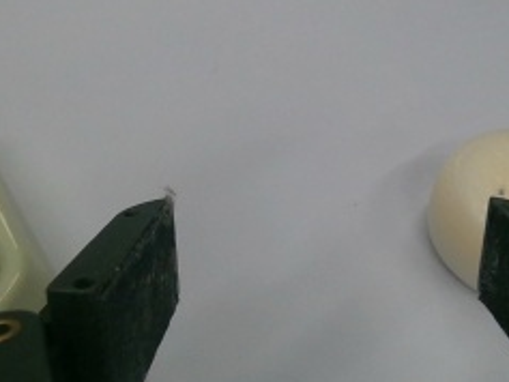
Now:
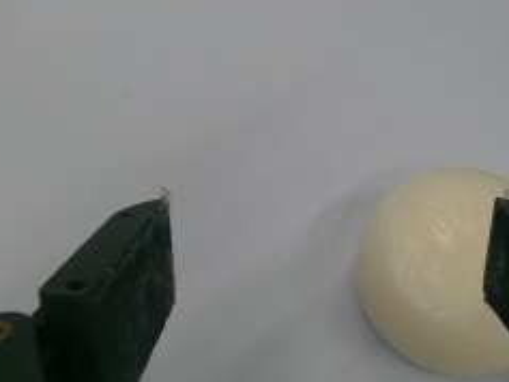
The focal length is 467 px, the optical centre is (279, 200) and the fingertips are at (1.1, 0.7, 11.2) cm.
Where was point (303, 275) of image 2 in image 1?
[379, 222]
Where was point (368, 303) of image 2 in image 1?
[439, 243]
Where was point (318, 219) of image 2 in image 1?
[390, 178]
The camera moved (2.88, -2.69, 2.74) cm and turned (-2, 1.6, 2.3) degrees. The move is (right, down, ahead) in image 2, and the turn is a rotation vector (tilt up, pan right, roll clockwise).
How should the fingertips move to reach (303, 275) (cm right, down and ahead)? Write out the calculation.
Match in image 1: (379, 222)
Lens distortion: small
Without the rotation = (379, 222) rotated by (2, -1.6, -2.3) degrees = (366, 202)
Disparity in y = 202 − 275 = -73 px
Pixels from centre = 202 − 200 = 2 px
Depth = (focal length × move down − pixels from centre × move ahead) ÷ disparity = (467 × (-2.69) − 2 × 2.74) ÷ (-73) = (-1256.23 − 5.48) ÷ (-73) = -1261.71 ÷ (-73) = 17.3 cm
Right of the camera = (x − centre x) × depth ÷ focal length = (303 − 279) × 17.3 ÷ 467 = 0.9 cm
Down from the camera = (y − centre y) × depth ÷ focal length = (275 − 200) × 17.3 ÷ 467 = 2.8 cm
Offset = (right, down, depth) − fingertips = (0.9, 2.8, 17.3) − (1.1, 0.7, 11.2) = (-0.2, 2.1, 6.1) cm
Between the fingers? no
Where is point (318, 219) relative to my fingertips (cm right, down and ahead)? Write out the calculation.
Match in image 1: (390, 178)
Lens distortion: small
Without the rotation = (390, 178) rotated by (2, -1.6, -2.3) degrees = (375, 158)
Disparity in y = 158 − 219 = -61 px
Pixels from centre = 158 − 200 = -42 px
Depth = (focal length × move down − pixels from centre × move ahead) ÷ disparity = (467 × (-2.69) − (-42) × 2.74) ÷ (-61) = (-1256.23 − (-115.08)) ÷ (-61) = -1141.15 ÷ (-61) = 18.7 cm
Right of the camera = (x − centre x) × depth ÷ focal length = (318 − 279) × 18.7 ÷ 467 = 1.6 cm
Down from the camera = (y − centre y) × depth ÷ focal length = (219 − 200) × 18.7 ÷ 467 = 0.8 cm
Offset = (right, down, depth) − fingertips = (1.6, 0.8, 18.7) − (1.1, 0.7, 11.2) = (0.5, 0.1, 7.5) cm
Between the fingers? no
